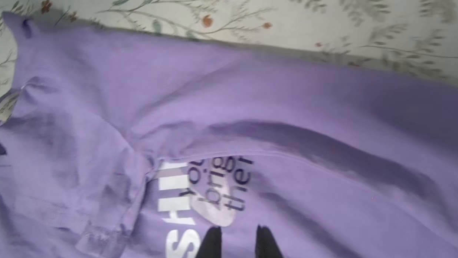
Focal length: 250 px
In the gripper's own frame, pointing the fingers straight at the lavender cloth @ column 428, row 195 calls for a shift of 14 centimeters to the right and 5 centimeters down.
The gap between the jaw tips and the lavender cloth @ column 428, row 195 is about 16 centimeters.
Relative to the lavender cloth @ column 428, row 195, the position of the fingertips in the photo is lower.
